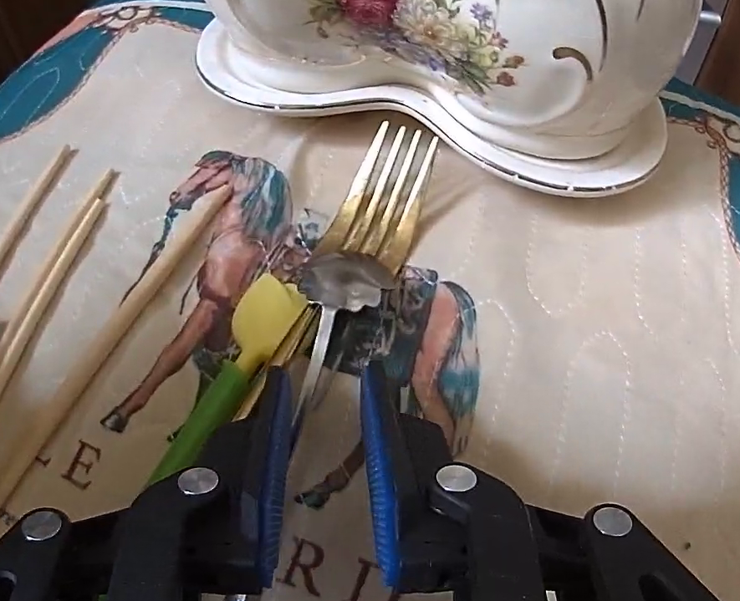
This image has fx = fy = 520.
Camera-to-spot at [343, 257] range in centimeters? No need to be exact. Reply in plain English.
Around 14 cm.
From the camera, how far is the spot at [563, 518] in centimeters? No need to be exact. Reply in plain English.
Its depth is about 8 cm.
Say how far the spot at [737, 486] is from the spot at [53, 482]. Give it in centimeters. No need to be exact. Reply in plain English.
19 cm
